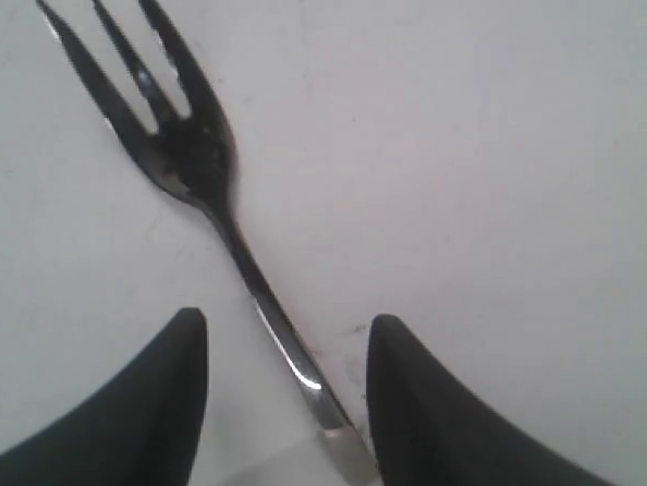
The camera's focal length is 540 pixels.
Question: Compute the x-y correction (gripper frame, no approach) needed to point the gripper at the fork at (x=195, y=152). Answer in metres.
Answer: 0.023 to the left; 0.046 up

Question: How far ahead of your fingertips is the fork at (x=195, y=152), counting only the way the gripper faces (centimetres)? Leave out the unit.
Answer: 2.3

